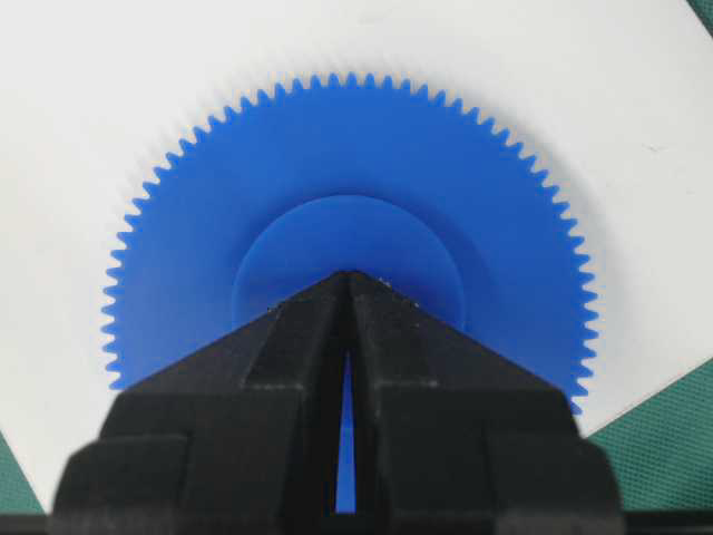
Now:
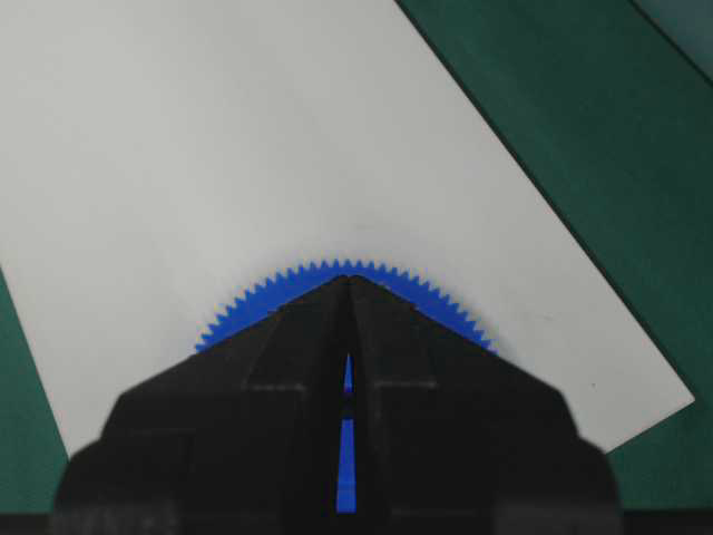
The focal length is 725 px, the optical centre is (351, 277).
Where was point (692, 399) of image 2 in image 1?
out of view
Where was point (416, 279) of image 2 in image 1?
[373, 83]
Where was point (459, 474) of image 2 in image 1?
on the gripper
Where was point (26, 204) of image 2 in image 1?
out of view
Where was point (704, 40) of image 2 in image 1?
out of view
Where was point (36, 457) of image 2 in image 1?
out of view
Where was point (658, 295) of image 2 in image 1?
out of view
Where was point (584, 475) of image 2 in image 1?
on the gripper
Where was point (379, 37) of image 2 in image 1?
out of view
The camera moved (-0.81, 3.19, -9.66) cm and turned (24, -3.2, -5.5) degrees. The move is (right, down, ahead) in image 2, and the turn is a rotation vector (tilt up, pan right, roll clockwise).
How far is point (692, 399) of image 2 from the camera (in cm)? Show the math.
Match in image 1: out of view, so can't triangulate
Depth: about 27.3 cm
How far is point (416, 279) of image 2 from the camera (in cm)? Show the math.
Match in image 1: (373, 83)
Lens distortion: small
With the camera's turn undone = (373, 83) rotated by (-24, 3.2, 5.5) degrees = (417, 396)
Parallax in y = 396 - 279 = 117 px
Pixels from centre = 396 - 277 = 119 px
Depth = (focal length * move down - pixels from centre * move ahead) / parallax = (725 * 3.19 - 119 * (-9.66)) / 117 = (2312.75 - (-1149.54)) / 117 = 3462.29 / 117 = 29.6 cm
